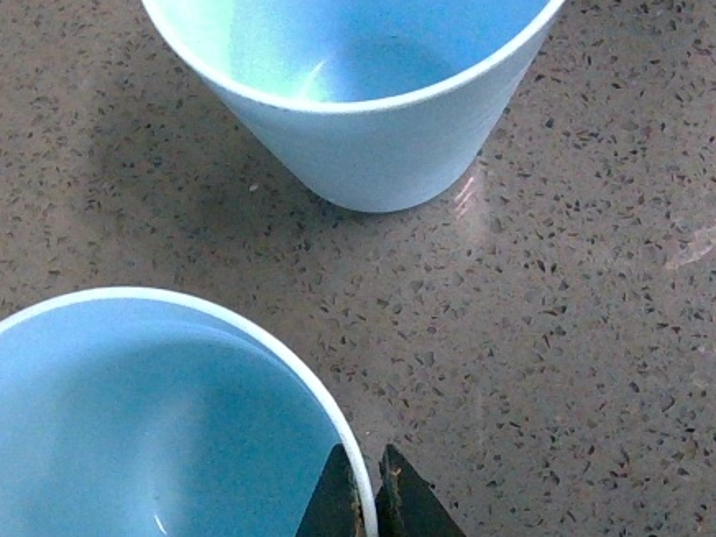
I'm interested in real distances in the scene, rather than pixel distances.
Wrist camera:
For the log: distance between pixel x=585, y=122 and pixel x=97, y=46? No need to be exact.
Approximately 6 inches.
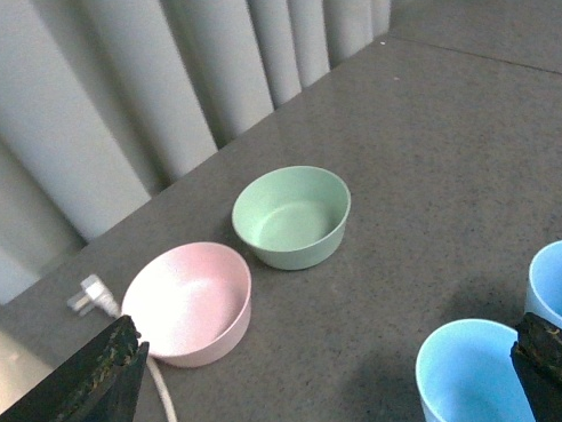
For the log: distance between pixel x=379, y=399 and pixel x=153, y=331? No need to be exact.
Approximately 8 inches.
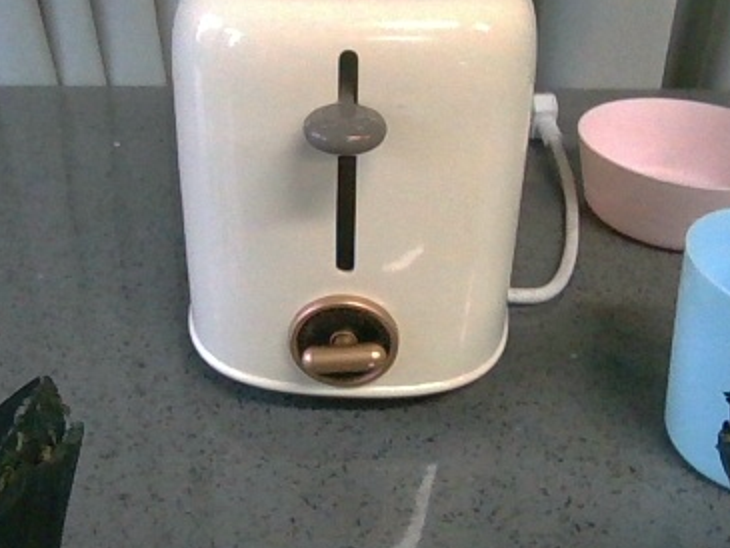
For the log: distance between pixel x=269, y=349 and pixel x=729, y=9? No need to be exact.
Approximately 20 inches.
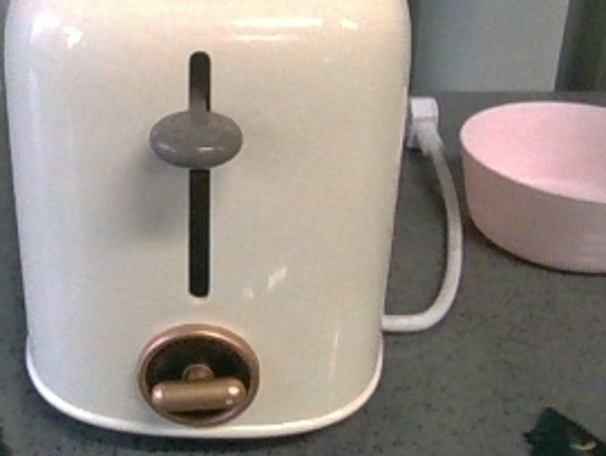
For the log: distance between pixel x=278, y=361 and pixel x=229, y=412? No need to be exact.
Approximately 1 inch.
